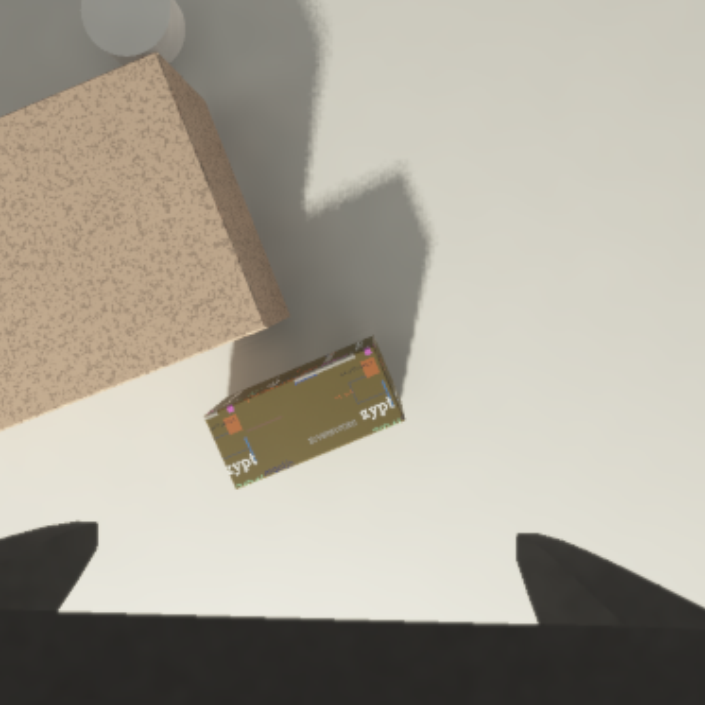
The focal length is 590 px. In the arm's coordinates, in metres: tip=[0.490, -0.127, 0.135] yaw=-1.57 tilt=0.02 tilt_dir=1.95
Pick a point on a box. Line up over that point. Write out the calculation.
Box: pixel (305, 412)
Going straight down, the gripper lands at: (343, 396)
Gap right in the image ≈ -0.016 m
Gap up in the image ≈ -0.007 m
Image right, in the arm's axes = (cos(yaw), sin(yaw)) = (cos(-1.57), sin(-1.57)) = (0.001, -1.000)
Image up, in the arm's axes = (-sin(yaw), cos(yaw)) = (1.000, 0.001)
Move = gap right * image right + gap up * image up = -0.016 * (0.001, -1.000) + (-0.007) * (1.000, 0.001) = (-0.007, 0.016) m
Goal = tip + move = (0.490, -0.127) + (-0.007, 0.016) = (0.483, -0.111) m
Distance to move = sqrt((-0.007)^2 + 0.016^2) = 0.017 m
Lined up to begin with (within 0.02 m)? 0.017 < 0.02, so yes
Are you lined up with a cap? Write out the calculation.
Cap: pixel (131, 14)
Going straight down, the gripper lands at: (343, 396)
Gap right in the image ≈ -0.104 m
Gap up in the image ≈ 0.174 m
Image right, in the arm's axes = (cos(yaw), sin(yaw)) = (cos(-1.57), sin(-1.57)) = (0.001, -1.000)
Image up, in the arm's axes = (-sin(yaw), cos(yaw)) = (1.000, 0.001)
Move = gap right * image right + gap up * image up = -0.104 * (0.001, -1.000) + 0.174 * (1.000, 0.001) = (0.174, 0.104) m
Goal = tip + move = (0.490, -0.127) + (0.174, 0.104) = (0.664, -0.023) m
Distance to move = sqrt(0.174^2 + 0.104^2) = 0.203 m
Lined up (within 0.02 m)? 0.203 >= 0.02, so no
